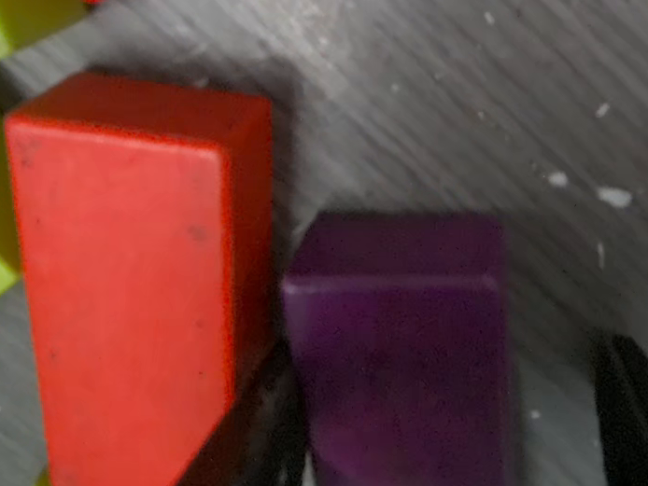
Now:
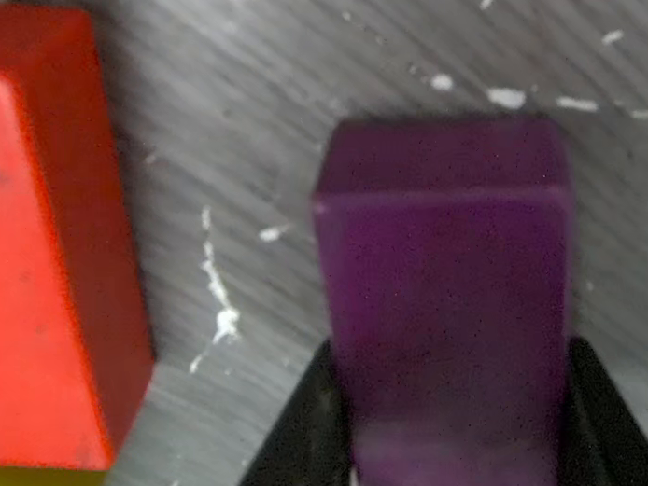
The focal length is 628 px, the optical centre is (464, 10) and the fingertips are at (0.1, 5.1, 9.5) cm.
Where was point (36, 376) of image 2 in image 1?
[188, 420]
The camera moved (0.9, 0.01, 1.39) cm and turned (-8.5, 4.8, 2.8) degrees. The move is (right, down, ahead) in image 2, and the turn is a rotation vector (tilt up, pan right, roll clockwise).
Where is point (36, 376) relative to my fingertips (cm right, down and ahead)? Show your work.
Match in image 1: (188, 420)
Lens distortion: small
Without the rotation = (188, 420) rotated by (8.5, -4.8, -2.8) degrees = (166, 324)
Parallax in x = 166 − 36 = 130 px
Pixels from centre = 166 − 464 = -298 px
Depth = (focal length × move right − pixels from centre × move ahead) / parallax = (628 × 0.9 − (-298) × 1.39) / 130 = (565.2 − (-414.22)) / 130 = 979.42 / 130 = 7.5 cm
Right of the camera ≈ -5.1 cm
Down from the camera ≈ 4.1 cm
Offset = (right, down, depth) − fingertips = (-5.1, 4.1, 7.5) − (0.1, 5.1, 9.5) = (-5.2, -1.0, -2.0) cm
Between the fingers? no
